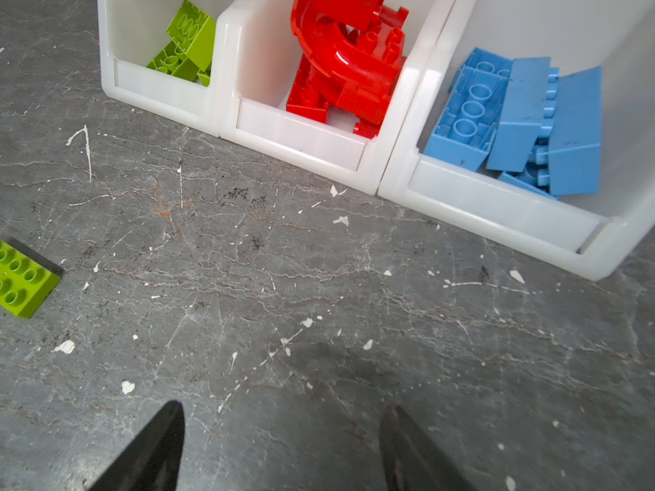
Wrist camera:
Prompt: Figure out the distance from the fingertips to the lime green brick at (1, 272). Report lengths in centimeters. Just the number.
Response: 22.6

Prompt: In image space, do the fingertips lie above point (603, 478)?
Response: yes

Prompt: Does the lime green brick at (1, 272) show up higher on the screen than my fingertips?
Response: yes

